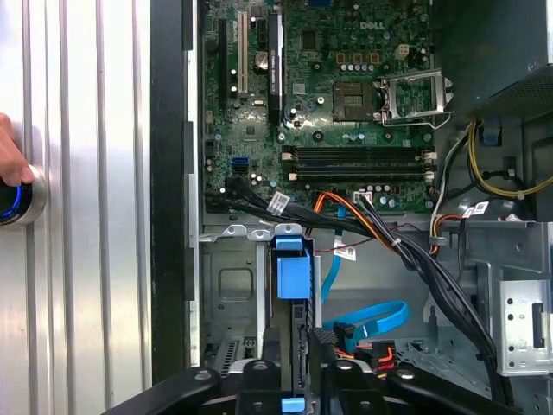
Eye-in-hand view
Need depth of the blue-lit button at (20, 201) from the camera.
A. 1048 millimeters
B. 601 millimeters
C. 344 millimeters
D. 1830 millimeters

C. 344 millimeters

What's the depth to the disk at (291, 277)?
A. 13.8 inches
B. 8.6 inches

B. 8.6 inches

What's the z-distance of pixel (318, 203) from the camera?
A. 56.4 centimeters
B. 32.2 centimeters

B. 32.2 centimeters

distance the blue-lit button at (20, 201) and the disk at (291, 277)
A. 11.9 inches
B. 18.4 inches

A. 11.9 inches

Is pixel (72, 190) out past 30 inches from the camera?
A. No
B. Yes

A. No

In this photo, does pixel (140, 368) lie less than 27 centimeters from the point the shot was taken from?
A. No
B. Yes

A. No

